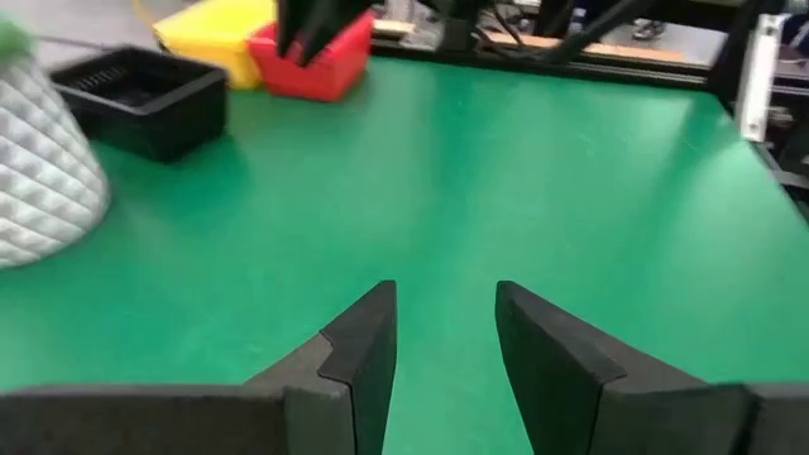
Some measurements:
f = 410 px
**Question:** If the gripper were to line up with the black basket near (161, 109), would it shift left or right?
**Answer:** Left

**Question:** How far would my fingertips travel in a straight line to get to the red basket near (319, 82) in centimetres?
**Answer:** 43.1 centimetres

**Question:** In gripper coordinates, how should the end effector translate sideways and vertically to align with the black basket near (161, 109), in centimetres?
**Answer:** Left by 22.9 centimetres, up by 3.5 centimetres

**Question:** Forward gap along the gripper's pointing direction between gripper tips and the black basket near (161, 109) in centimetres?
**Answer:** 27.6 centimetres

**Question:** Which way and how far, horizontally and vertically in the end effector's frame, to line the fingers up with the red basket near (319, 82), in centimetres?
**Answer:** Left by 11.5 centimetres, up by 5.7 centimetres

